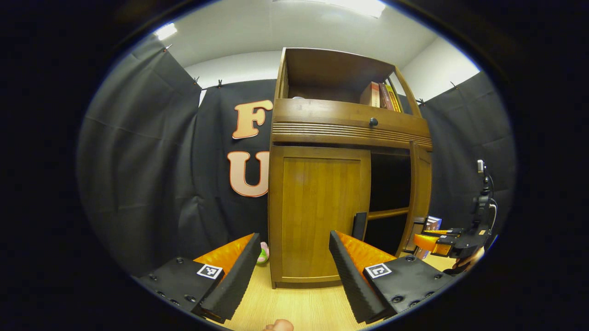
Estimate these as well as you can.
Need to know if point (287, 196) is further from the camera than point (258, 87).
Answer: no
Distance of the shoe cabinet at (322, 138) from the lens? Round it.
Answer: Maybe 15 in.
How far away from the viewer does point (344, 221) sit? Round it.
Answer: Around 15 in.
